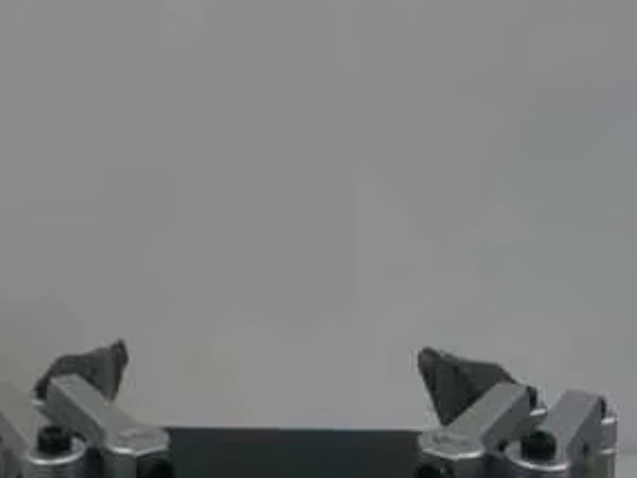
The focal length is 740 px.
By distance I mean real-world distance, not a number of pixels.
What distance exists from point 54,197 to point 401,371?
1.240 feet

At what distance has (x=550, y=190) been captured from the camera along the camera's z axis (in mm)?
698

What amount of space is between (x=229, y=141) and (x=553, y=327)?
34.9 centimetres

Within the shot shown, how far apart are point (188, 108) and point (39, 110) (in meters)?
0.151

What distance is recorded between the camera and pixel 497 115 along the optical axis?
69.0 cm

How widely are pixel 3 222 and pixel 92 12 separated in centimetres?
22.8

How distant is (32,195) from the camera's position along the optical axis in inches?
27.98

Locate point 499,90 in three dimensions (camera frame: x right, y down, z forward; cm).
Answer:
(16.3, -13.7, 68.6)

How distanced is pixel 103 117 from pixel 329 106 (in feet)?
0.720

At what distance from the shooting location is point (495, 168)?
0.697 metres

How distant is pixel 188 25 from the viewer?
68.3cm

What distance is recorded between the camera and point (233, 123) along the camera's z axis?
0.696 m

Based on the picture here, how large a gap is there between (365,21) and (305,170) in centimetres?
15.0

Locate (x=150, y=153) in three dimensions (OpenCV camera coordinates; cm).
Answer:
(-16.4, -8.4, 70.2)

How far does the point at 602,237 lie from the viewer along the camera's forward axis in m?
0.704

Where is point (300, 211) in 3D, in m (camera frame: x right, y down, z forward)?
(-0.019, -0.027, 0.706)

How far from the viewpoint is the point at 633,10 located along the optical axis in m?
0.674

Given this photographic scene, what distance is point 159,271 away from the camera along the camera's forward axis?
718 millimetres
